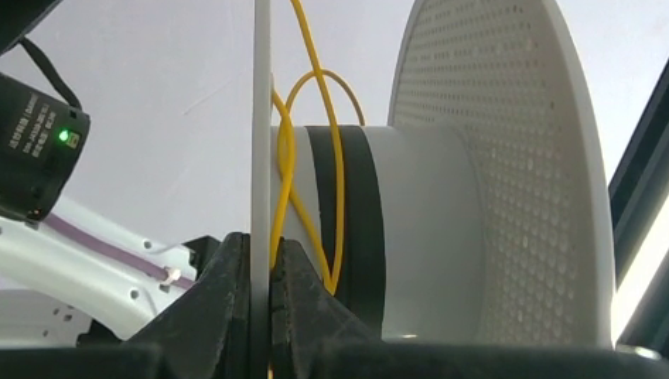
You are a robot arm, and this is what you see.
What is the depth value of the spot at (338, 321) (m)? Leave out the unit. 0.089
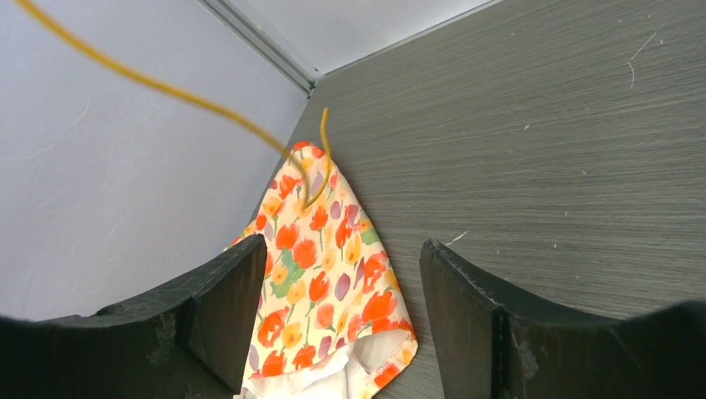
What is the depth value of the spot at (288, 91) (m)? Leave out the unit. 0.803
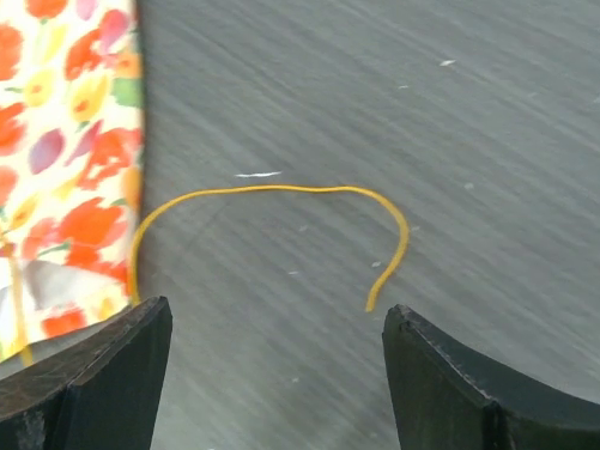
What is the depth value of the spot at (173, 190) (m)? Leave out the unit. 0.298
